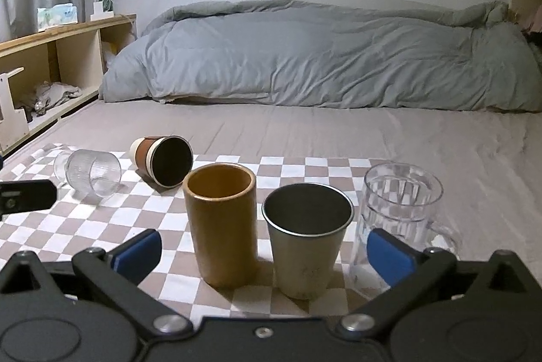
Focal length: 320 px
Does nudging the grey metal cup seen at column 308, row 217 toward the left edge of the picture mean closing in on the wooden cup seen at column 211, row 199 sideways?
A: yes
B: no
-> A
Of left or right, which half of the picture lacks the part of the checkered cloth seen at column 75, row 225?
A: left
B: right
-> B
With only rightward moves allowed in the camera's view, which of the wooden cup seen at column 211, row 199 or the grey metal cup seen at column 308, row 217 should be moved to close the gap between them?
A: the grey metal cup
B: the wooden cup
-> B
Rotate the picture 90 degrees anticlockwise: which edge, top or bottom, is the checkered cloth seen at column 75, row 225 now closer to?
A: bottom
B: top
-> A
